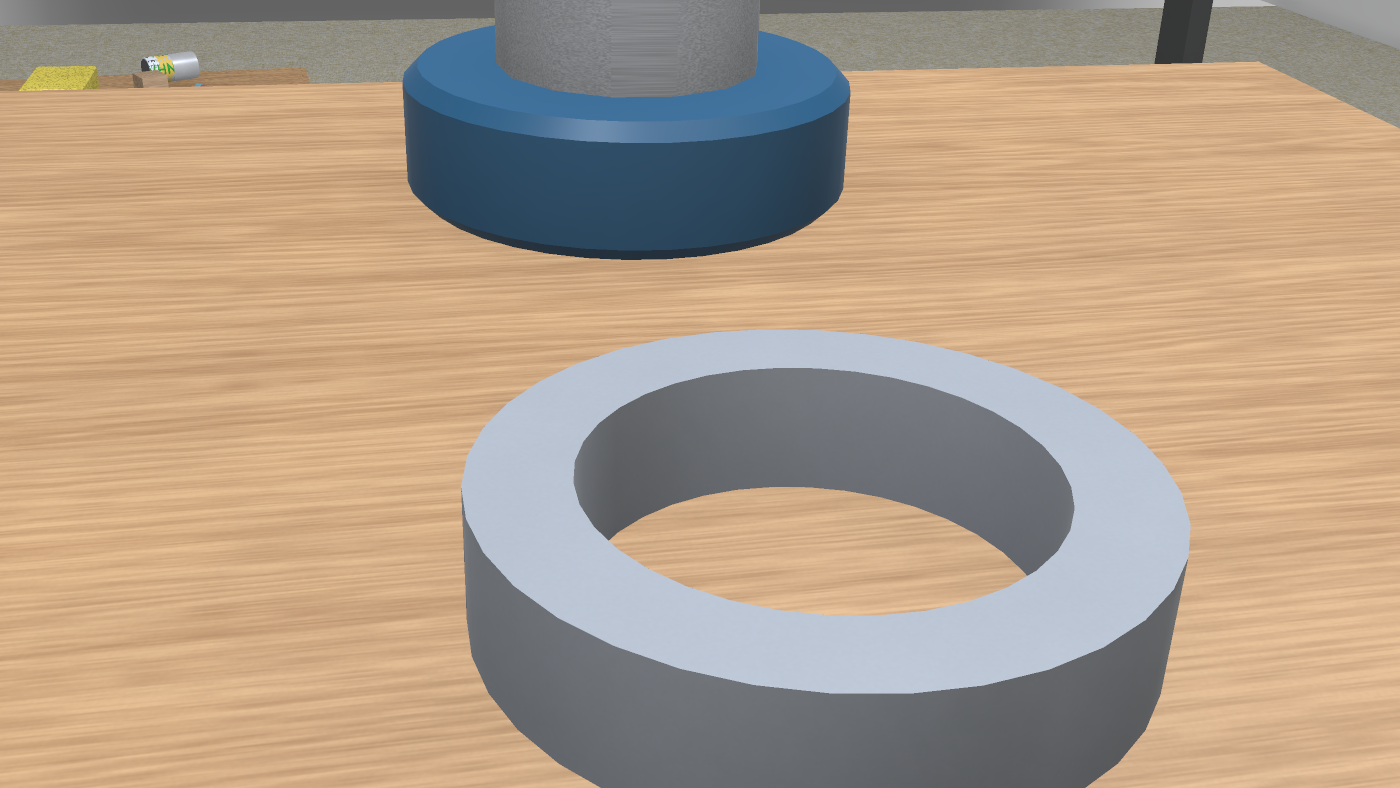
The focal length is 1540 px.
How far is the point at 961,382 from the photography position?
266 mm

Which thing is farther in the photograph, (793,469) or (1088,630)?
(793,469)

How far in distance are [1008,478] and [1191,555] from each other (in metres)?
0.036

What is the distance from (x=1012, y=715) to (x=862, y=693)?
0.021m

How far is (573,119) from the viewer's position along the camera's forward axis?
36.4cm

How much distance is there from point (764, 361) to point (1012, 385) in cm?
4.3

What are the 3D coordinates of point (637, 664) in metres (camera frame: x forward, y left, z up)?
(0.193, 0.008, -0.034)

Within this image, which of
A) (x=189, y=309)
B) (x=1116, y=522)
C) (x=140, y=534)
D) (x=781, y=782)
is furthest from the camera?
(x=189, y=309)

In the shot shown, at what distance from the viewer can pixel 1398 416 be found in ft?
1.030

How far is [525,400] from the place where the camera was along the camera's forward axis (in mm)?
254

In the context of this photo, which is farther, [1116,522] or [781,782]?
[1116,522]

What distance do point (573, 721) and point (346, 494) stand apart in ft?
0.283

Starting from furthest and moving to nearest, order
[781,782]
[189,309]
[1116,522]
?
1. [189,309]
2. [1116,522]
3. [781,782]

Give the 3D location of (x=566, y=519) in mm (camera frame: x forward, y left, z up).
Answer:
(221, 19, -18)

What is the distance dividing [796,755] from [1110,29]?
4784 millimetres

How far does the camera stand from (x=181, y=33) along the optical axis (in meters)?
4.255

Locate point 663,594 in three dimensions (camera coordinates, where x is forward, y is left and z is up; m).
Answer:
(0.204, 0.005, -0.027)

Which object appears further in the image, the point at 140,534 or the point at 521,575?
the point at 140,534

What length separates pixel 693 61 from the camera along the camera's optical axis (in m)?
0.383

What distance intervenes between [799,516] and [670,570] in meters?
0.029

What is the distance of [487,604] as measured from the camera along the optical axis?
0.215m

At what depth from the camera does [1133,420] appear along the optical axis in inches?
12.15

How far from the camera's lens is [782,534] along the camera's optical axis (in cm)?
26.5
